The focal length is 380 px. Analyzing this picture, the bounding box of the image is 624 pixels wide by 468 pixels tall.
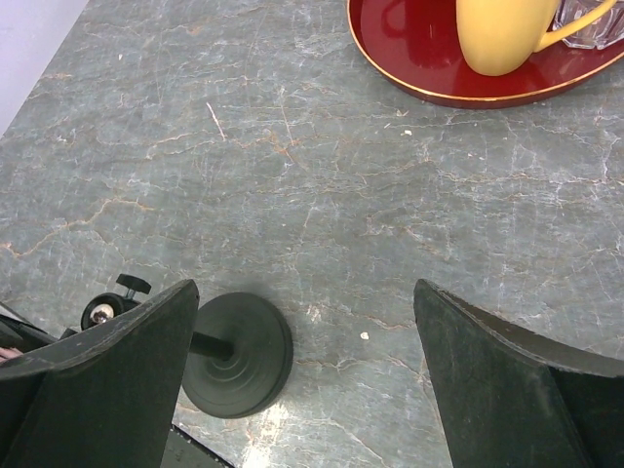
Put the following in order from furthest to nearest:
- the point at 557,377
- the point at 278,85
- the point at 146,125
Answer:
the point at 146,125 → the point at 278,85 → the point at 557,377

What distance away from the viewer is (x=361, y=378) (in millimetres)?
323

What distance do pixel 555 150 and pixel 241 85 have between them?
350mm

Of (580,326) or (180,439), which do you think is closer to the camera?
(580,326)

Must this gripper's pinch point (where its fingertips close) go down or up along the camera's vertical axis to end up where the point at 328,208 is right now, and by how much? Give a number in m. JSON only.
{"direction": "up", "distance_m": 0.048}

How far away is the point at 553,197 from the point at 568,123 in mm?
74

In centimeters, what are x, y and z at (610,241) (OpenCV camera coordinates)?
(23.8, 0.5, 29.9)

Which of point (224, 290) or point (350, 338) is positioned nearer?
point (350, 338)

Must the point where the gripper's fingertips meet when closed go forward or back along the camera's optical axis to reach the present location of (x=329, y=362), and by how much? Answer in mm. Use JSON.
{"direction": "forward", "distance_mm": 186}

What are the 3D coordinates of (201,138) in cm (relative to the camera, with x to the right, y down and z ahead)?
(-13.3, -11.7, 46.3)

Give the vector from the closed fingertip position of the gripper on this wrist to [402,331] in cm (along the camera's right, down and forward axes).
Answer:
(8.0, 6.1, 17.6)

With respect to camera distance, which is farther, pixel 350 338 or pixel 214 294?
pixel 214 294

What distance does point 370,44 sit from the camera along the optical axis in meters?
0.423

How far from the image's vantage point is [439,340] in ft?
0.395

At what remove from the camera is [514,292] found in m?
0.308

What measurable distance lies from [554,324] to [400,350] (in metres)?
0.120

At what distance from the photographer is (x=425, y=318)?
0.439ft

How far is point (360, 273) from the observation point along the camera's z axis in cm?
35.2

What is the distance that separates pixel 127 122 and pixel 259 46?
206 millimetres

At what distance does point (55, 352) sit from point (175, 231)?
365 mm

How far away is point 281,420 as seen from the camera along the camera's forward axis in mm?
331

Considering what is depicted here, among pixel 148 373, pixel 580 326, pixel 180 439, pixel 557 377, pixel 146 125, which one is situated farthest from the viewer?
pixel 146 125

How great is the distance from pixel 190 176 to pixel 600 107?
417mm

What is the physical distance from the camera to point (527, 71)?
0.359m

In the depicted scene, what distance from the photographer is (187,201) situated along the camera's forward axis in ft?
1.440

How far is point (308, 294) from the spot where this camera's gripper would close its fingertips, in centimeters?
21.4

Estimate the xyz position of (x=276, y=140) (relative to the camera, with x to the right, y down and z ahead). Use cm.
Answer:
(-3.8, -10.6, 42.9)
